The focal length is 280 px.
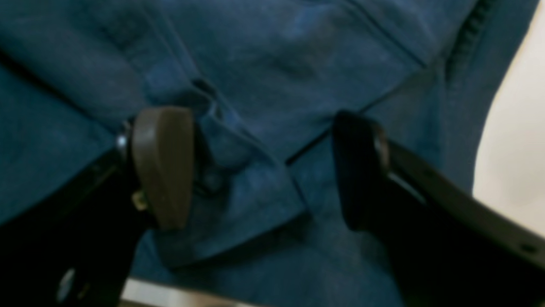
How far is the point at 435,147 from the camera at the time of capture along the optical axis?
0.370ft

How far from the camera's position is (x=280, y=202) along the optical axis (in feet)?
0.33

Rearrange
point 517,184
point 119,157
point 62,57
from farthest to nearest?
point 517,184 > point 62,57 > point 119,157

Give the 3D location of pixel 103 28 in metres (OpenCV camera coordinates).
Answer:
(-0.060, -0.044, 0.097)

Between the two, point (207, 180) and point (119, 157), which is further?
point (207, 180)

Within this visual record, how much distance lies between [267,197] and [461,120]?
8.5cm

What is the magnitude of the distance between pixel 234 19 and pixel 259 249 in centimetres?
8.6

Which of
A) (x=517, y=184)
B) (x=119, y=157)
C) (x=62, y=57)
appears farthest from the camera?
(x=517, y=184)

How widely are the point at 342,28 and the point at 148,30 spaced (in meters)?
0.07

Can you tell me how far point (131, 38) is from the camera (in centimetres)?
9.8

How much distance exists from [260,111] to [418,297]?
0.242ft

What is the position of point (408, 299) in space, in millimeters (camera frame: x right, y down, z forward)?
(36, 38, 76)

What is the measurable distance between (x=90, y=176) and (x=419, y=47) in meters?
0.12

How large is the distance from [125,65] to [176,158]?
0.04 meters

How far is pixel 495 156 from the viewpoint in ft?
0.46

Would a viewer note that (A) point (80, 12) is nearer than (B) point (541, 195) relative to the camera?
Yes

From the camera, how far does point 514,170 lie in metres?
0.14

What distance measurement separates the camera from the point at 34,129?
0.10 metres

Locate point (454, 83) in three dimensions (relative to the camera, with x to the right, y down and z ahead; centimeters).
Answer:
(7.3, -2.8, 11.6)

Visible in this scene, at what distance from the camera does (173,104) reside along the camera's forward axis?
0.329 feet

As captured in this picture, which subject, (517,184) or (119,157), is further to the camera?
(517,184)

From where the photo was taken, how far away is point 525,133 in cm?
14.2

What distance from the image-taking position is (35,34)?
0.09 meters
